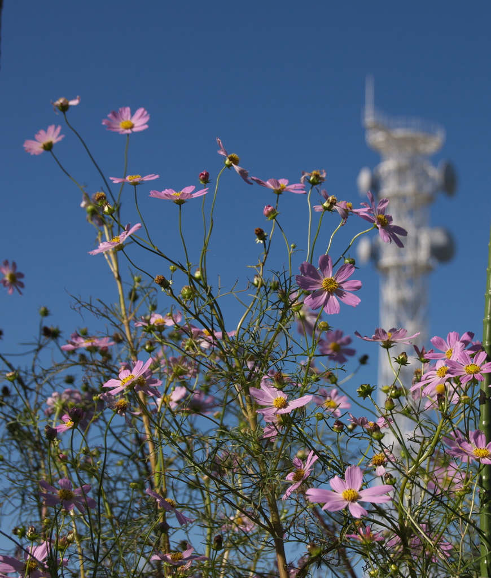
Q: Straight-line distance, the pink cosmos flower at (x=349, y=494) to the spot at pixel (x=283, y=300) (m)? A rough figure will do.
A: 0.18 m.
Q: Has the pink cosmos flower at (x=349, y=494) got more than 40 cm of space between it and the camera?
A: Yep.
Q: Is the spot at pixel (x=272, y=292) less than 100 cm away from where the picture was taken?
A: Yep.
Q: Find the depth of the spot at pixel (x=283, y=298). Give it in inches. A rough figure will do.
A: 34 in.
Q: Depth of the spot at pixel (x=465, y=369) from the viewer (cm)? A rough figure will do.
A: 84 cm.
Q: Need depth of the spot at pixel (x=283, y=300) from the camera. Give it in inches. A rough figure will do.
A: 34 in.
